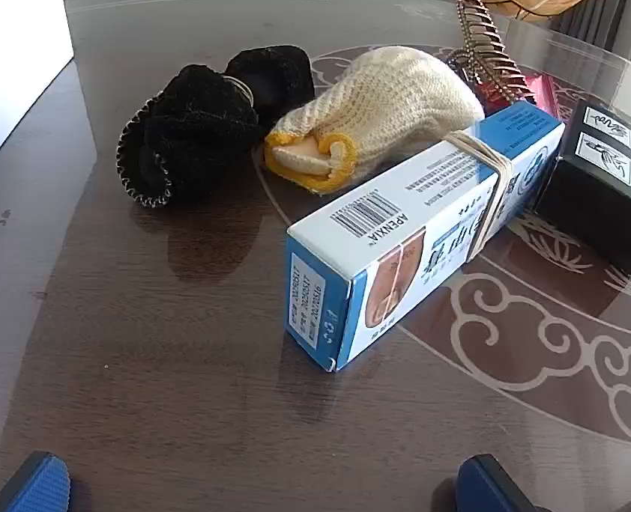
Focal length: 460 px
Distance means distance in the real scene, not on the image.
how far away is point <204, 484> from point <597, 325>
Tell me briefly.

About 15.3 centimetres, straight-line.

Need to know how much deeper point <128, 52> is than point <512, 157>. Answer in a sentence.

I'd say 15.3 centimetres.

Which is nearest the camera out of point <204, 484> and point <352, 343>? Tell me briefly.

Point <204, 484>, I think.

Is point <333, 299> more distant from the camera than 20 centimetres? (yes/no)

no

